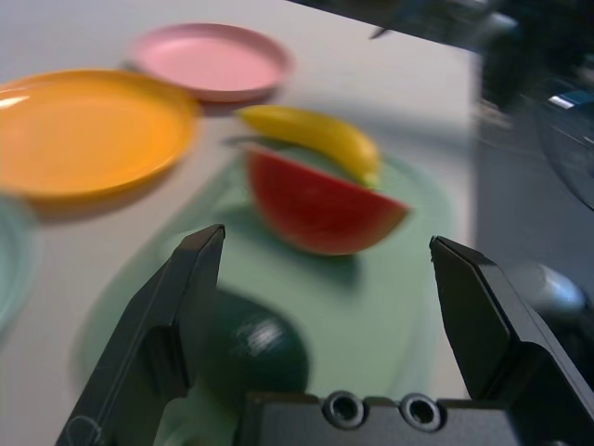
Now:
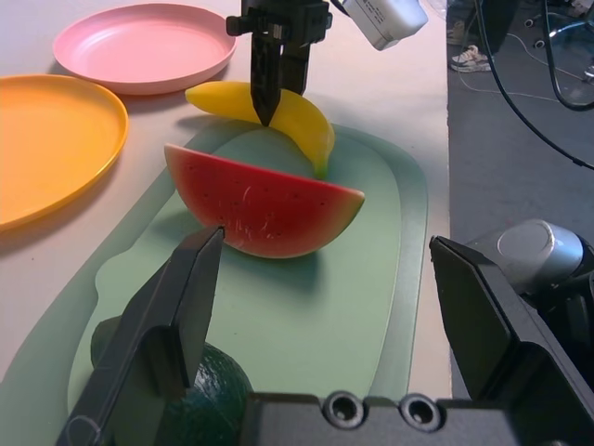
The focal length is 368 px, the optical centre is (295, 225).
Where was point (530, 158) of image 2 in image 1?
[531, 211]
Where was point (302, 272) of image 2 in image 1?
[342, 270]
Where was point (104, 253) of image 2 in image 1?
[167, 232]
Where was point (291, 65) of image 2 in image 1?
moved
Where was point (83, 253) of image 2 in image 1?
[148, 229]
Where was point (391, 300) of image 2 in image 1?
[420, 304]
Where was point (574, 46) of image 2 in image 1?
[579, 113]
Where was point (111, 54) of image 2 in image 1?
[176, 62]
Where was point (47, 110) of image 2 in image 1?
[119, 103]
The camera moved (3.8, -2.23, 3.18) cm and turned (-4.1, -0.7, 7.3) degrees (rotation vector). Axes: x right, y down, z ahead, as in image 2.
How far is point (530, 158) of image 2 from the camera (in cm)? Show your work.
In image 1: (531, 211)
Lens distortion: small
With the camera's turn undone = (531, 211) rotated by (4.1, 0.7, -7.3) degrees = (534, 154)
Disparity in x = 534 - 530 = 4 px, too small to triangulate
Depth by eye: about 146.3 cm
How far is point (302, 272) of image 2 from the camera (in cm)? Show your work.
In image 1: (342, 270)
Lens distortion: small
With the camera's turn undone = (342, 270) rotated by (4.1, 0.7, -7.3) degrees = (350, 237)
Disparity in x = 350 - 302 = 48 px
Pixels from centre = 350 - 295 = 55 px
Depth = (focal length * move right - pixels from centre * move ahead) / disparity = (368 * 3.8 - 55 * 3.18) / 48 = (1398.4 - 174.9) / 48 = 1223.5 / 48 = 25.5 cm
